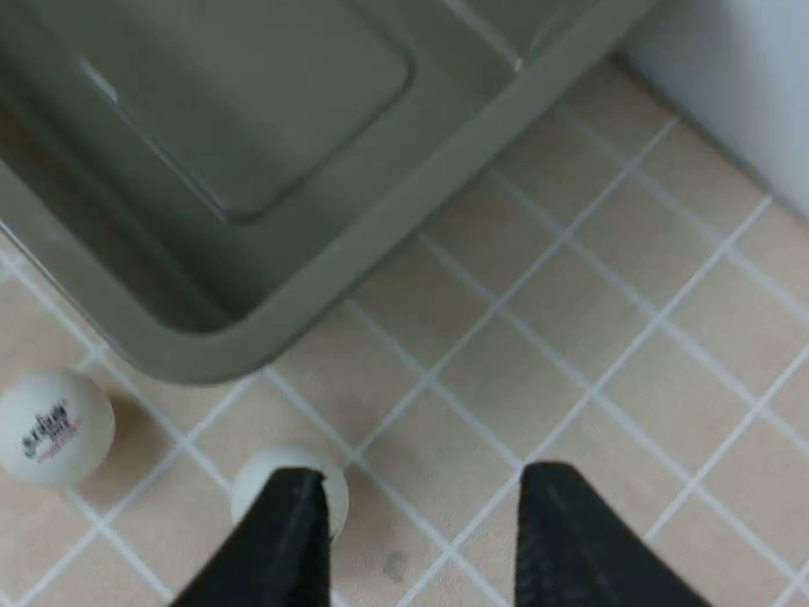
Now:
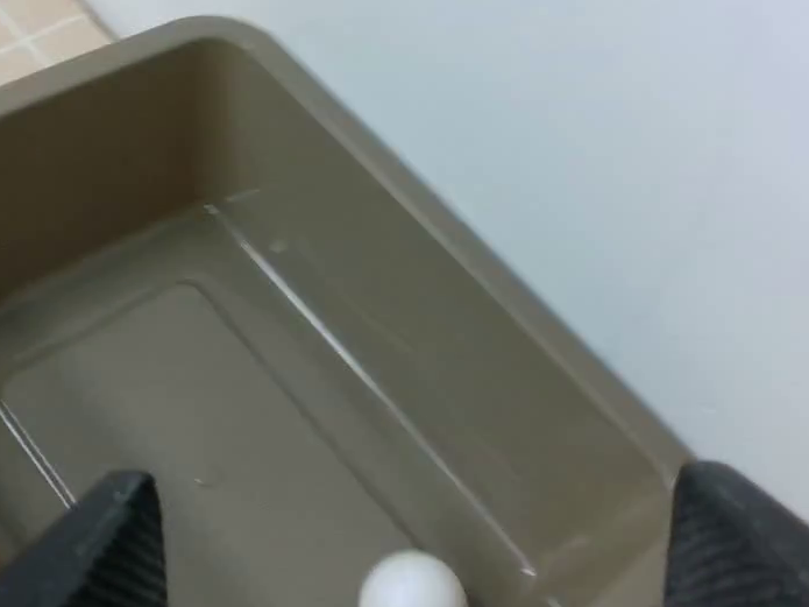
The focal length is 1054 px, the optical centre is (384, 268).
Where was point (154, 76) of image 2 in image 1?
out of view
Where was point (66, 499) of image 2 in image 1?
[58, 42]
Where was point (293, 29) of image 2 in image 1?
out of view
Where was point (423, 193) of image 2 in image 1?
out of view
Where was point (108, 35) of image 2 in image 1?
out of view
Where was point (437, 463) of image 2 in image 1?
out of view
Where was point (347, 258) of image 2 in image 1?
out of view
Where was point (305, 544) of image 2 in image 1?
[295, 62]
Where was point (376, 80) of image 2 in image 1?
out of view
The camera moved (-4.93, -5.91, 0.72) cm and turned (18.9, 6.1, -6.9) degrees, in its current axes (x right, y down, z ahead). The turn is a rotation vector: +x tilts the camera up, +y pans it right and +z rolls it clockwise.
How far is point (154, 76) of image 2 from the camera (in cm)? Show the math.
In image 1: out of view, so can't triangulate
Depth by eye ~ 45.6 cm
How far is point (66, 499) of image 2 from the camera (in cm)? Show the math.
In image 1: (58, 42)
Lens distortion: small
Without the rotation = (58, 42) rotated by (-18.9, -6.1, 6.9) degrees = (-52, 346)
Disparity in y = 346 - 499 = -153 px
Pixels from centre = 346 - 268 = 78 px
Depth = (focal length * move down - pixels from centre * move ahead) / disparity = (1054 * (-5.91) - 78 * 0.72) / (-153) = (-6229.14 - 56.16) / (-153) = -6285.3 / (-153) = 41.1 cm
